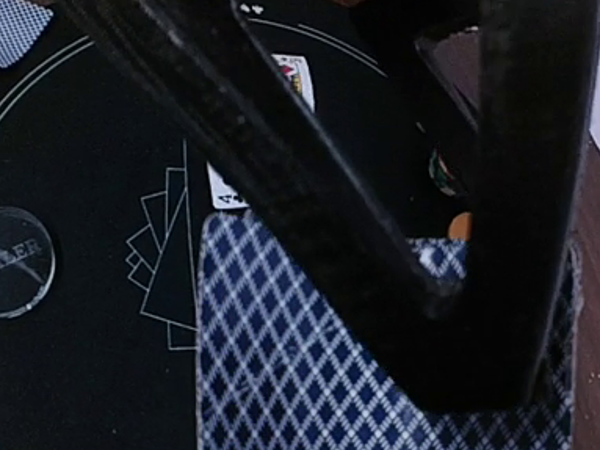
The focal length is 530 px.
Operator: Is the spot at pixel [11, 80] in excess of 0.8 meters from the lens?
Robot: no
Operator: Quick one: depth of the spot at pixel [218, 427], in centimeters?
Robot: The depth is 6.5 centimeters.
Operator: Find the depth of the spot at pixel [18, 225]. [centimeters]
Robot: It's roughly 27.7 centimeters from the lens.
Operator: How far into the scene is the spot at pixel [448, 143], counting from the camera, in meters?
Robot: The spot at pixel [448, 143] sits about 0.121 meters away.
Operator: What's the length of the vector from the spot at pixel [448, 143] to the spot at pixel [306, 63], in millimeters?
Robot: Estimated: 294 millimeters.
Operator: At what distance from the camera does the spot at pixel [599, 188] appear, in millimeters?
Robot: 470 millimeters, roughly.
